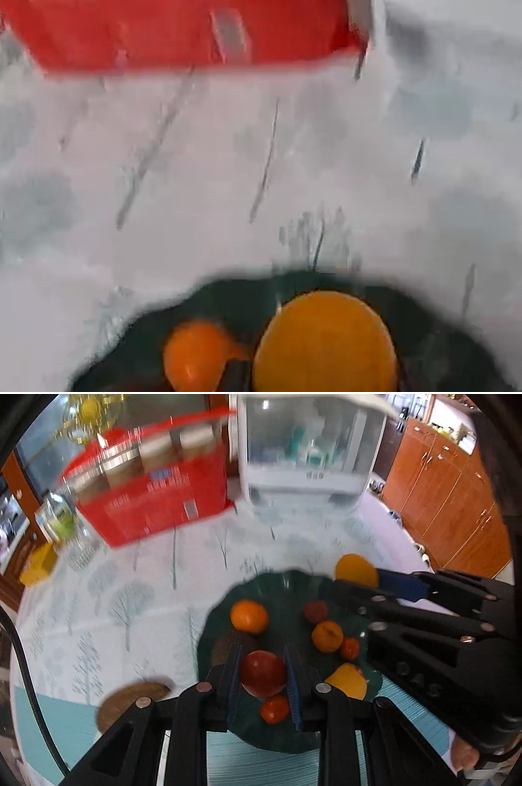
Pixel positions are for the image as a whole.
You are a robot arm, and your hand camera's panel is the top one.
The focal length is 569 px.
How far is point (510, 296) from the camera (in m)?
0.292
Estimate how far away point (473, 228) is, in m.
0.320
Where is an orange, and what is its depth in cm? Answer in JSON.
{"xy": [324, 376], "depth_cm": 10.5}
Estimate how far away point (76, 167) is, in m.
0.388
